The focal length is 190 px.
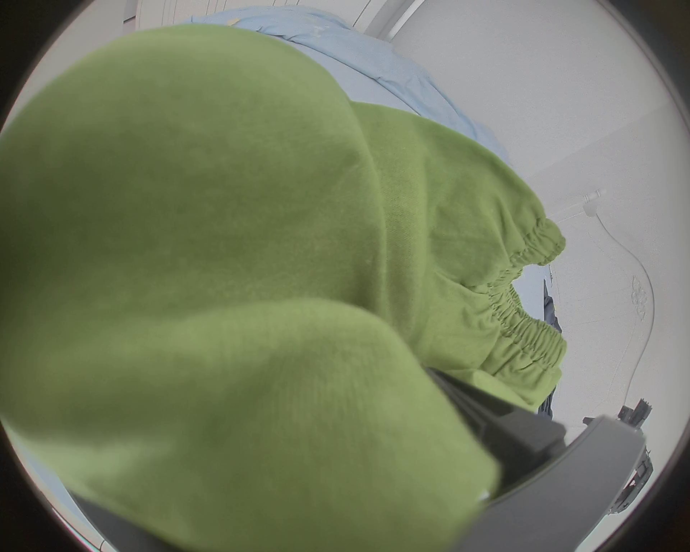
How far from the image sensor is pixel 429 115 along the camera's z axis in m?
0.332
